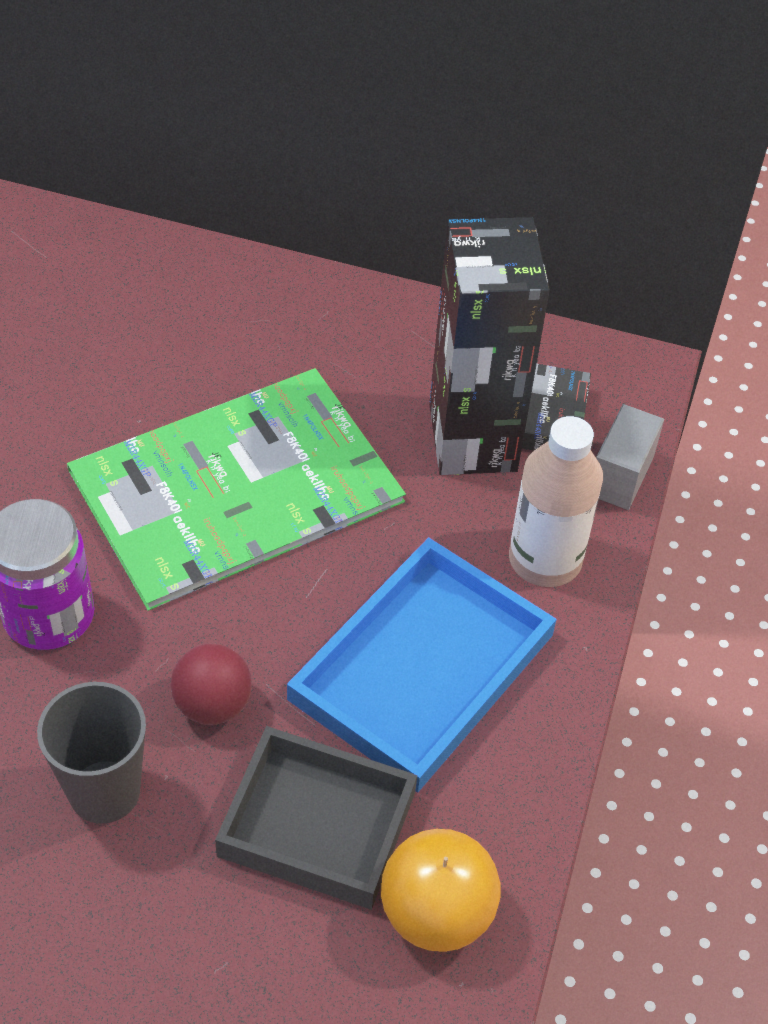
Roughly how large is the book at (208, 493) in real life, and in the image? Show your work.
True size ~ 22.3 cm
Edge pixels: (106, 537), (359, 430)
Size in pixels = sqrt((359 - 106)**2 + (537 - 430)**2) = 275 px
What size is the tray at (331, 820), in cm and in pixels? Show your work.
True size ~ 11.2 cm
Edge pixels: (238, 788), (395, 842)
Size in pixels = sqrt((395 - 238)**2 + (842 - 788)**2) = 166 px
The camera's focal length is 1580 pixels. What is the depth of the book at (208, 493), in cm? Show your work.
Distance = focal length * true size / size in pixels = 1580 * 22.3 / 275 = 128.1 cm
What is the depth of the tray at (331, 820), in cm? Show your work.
Distance = focal length * true size / size in pixels = 1580 * 11.2 / 166 = 106.6 cm
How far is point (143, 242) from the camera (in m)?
1.420
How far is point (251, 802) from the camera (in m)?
1.084
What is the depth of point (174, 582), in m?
1.183
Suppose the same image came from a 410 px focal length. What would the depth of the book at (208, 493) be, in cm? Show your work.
Distance = focal length * true size / size in pixels = 410 * 22.3 / 275 = 33.2 cm
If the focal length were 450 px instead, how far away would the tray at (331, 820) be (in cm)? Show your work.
Distance = focal length * true size / size in pixels = 450 * 11.2 / 166 = 30.4 cm
